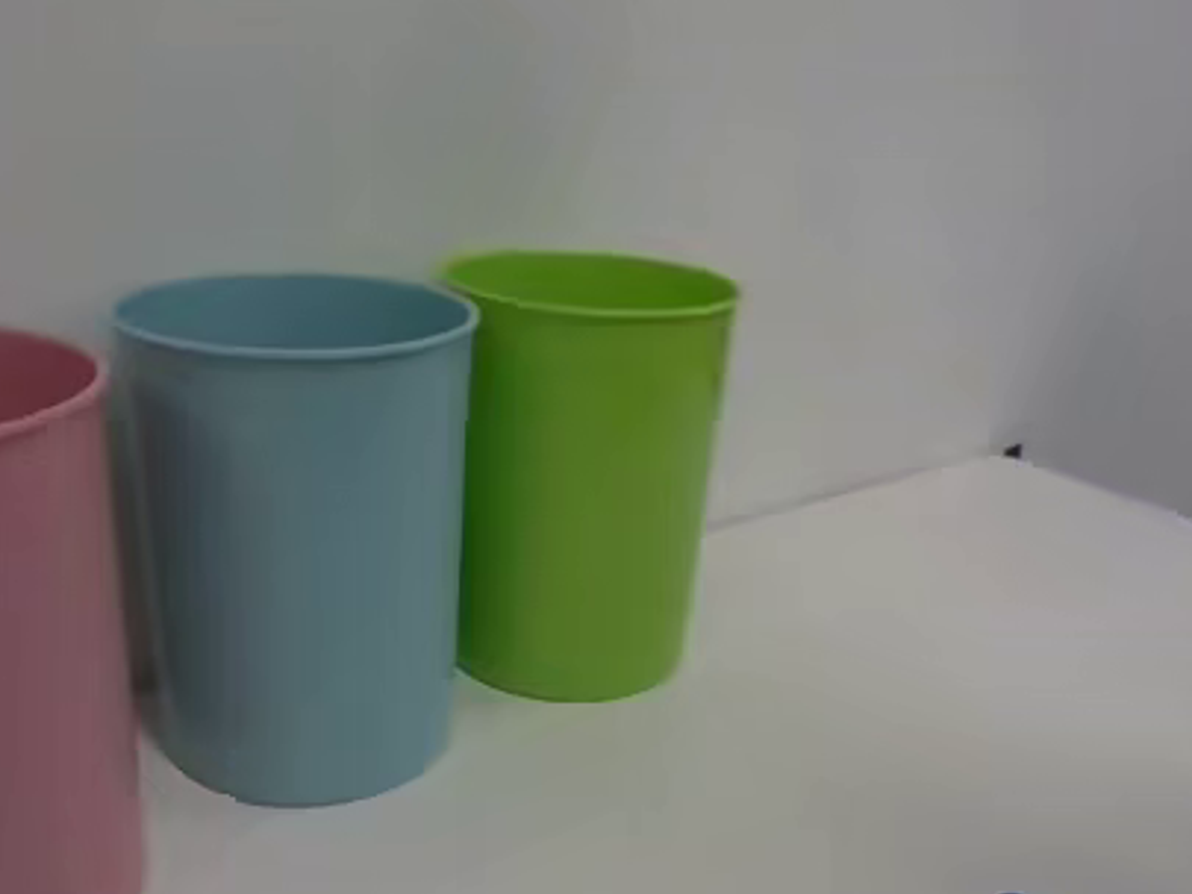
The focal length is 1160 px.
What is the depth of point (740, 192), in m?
0.770
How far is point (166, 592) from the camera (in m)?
0.527
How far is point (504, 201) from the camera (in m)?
0.663
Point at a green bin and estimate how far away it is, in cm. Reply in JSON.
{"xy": [593, 422], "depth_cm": 58.1}
